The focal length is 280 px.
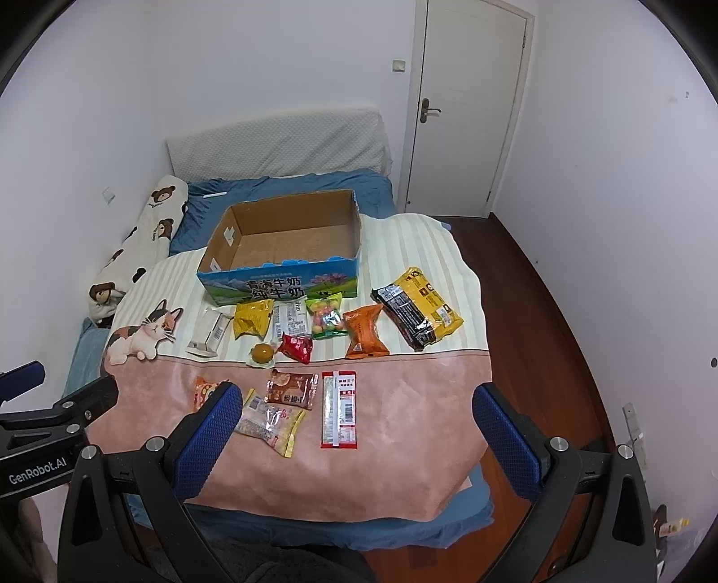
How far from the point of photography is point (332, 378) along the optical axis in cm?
48.3

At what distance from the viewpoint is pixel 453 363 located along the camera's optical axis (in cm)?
49.5

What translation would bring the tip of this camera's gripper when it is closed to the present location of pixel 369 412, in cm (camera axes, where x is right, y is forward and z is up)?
(1.9, 31.8, -14.5)

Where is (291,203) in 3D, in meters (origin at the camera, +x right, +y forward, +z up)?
(-0.164, 0.648, 0.256)

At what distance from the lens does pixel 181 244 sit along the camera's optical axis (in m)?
1.233

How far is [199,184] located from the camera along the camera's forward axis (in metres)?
1.542

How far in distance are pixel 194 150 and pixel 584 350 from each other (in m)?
2.885

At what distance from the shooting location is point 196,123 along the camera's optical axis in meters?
1.322

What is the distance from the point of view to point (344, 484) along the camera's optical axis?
393mm

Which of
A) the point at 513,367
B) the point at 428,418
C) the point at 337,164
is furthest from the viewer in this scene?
the point at 337,164

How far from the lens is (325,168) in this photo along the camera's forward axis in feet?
5.654

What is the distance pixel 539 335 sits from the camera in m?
1.489

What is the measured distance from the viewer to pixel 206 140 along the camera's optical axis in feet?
4.605

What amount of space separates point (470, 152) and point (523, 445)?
2.256 m

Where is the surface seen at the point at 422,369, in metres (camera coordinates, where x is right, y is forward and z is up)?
(0.117, 0.488, -0.115)

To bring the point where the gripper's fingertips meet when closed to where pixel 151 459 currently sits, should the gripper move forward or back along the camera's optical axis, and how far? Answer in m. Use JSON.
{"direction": "back", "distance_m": 0.070}

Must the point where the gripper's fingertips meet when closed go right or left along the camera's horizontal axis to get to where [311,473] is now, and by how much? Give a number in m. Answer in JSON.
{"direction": "left", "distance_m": 0.079}

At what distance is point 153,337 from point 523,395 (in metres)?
1.591

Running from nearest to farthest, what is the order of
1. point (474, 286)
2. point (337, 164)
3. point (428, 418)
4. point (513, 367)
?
point (428, 418) → point (474, 286) → point (513, 367) → point (337, 164)

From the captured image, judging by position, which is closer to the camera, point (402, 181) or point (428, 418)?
point (428, 418)

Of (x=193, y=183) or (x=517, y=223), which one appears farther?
(x=517, y=223)

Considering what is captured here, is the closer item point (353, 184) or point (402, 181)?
point (353, 184)

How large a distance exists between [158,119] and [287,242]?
164.7 centimetres

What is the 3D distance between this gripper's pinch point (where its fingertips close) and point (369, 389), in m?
0.358

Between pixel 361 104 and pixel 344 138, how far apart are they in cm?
26.7

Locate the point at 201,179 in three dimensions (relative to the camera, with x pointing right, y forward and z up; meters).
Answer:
(-1.109, 1.600, 0.899)

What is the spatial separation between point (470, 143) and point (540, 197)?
660mm
